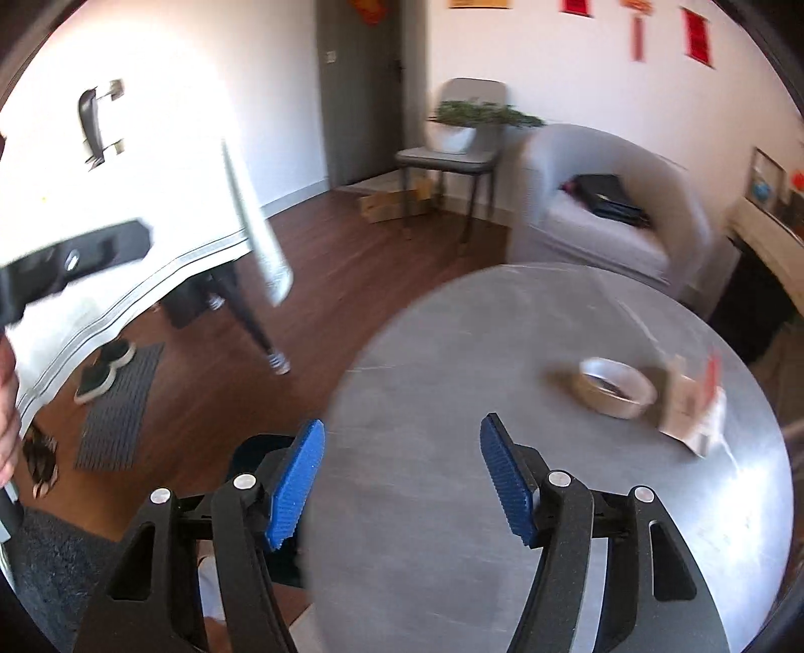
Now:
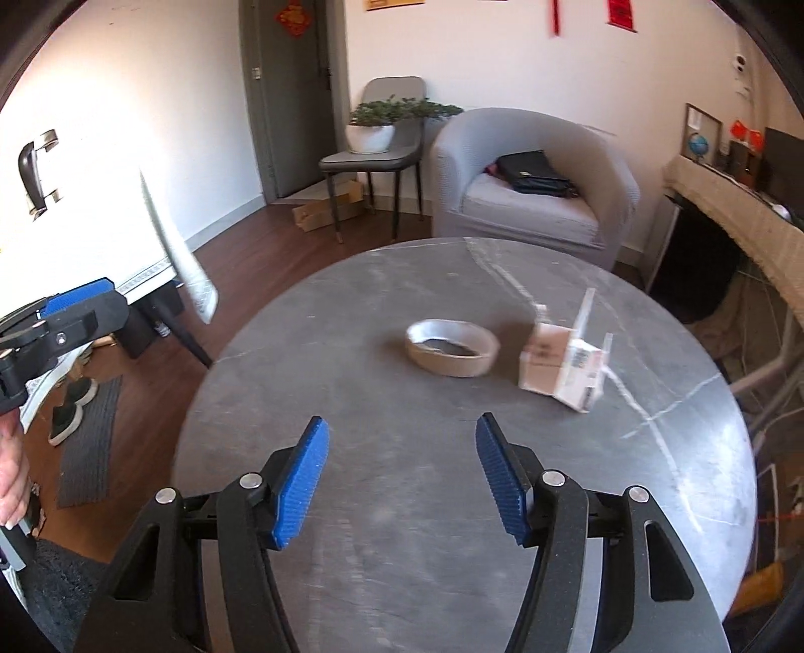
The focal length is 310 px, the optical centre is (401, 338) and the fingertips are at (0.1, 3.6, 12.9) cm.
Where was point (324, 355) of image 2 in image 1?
[489, 380]
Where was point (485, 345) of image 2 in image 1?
[640, 389]
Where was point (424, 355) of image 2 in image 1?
[593, 393]
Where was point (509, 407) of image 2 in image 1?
[651, 448]
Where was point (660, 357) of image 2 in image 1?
[742, 410]
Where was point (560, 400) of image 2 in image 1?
[687, 446]
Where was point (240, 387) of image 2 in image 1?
[392, 407]
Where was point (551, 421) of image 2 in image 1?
[680, 464]
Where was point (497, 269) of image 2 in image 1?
[624, 307]
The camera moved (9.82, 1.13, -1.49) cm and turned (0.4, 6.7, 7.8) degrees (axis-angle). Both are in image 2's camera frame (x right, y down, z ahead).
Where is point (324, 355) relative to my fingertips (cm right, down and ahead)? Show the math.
Match in image 1: (489, 380)
Lens distortion: small
Without the rotation = (489, 380) rotated by (-0.4, -6.7, -7.8) degrees = (456, 371)
Shift in x = 456 − 324 = 132 px
Pixels from centre = 456 − 401 = 55 px
Depth = (focal length × move right − pixels from centre × move ahead) ÷ shift = (310 × 9.82 − 55 × (-1.49)) ÷ 132 = (3044.2 − (-81.95)) ÷ 132 = 3126.15 ÷ 132 = 23.7 cm
Right of the camera = (x − centre x) × depth ÷ focal length = (324 − 401) × 23.7 ÷ 310 = -5.9 cm
Down from the camera = (y − centre y) × depth ÷ focal length = (355 − 338) × 23.7 ÷ 310 = 1.3 cm
Offset = (right, down, depth) − fingertips = (-5.9, 1.3, 23.7) − (0.1, 3.6, 12.9) = (-6.0, -2.3, 10.8) cm
Between the fingers? no
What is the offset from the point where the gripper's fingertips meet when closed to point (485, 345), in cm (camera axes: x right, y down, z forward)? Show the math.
Match in image 1: (640, 389)
Lens distortion: too large to triangulate
Depth by eye ≈ 21.1 cm
Right of the camera ≈ 5.9 cm
Down from the camera ≈ 0.5 cm
Offset = (right, down, depth) − fingertips = (5.9, 0.5, 21.1) − (0.1, 3.6, 12.9) = (5.8, -3.1, 8.2) cm
Between the fingers? no
